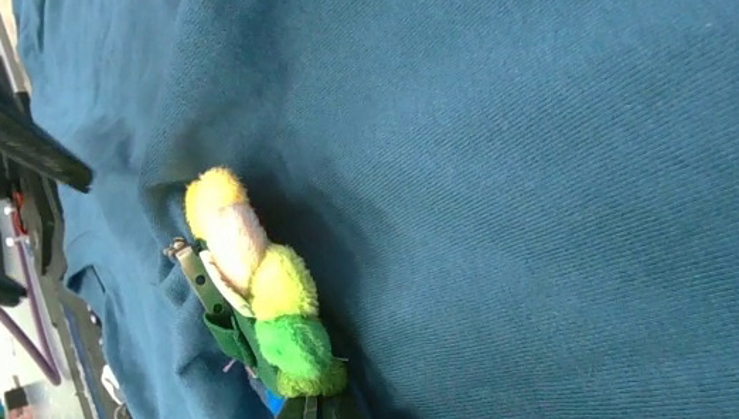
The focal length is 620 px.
Camera distance of the surface at x=330, y=380, in inches? Digits only.
Answer:
5.0
Estimate how far from the lens the surface at x=346, y=174 is. [inches] Digits only.
Answer:
5.0
Which object, the surface at x=363, y=102 or the surface at x=486, y=160, has more distance to the camera?
Answer:
surface at x=363, y=102
Tell me the distance from the viewpoint to the surface at x=593, y=92. [inches] Digits only.
Answer:
3.2
The surface at x=479, y=261 — depth, in inches? Digits only.
Answer:
4.0
how far the surface at x=363, y=102 from the surface at x=330, y=380
[inches] Digits only.
Answer:
2.2
What is the true 3D distance from the surface at x=499, y=169 to the surface at x=346, y=174, in inches? Digits only.
Answer:
1.5
Tell me if the surface at x=499, y=169 is nearer to the camera than 8 inches. Reply YES or NO.
Answer:
YES
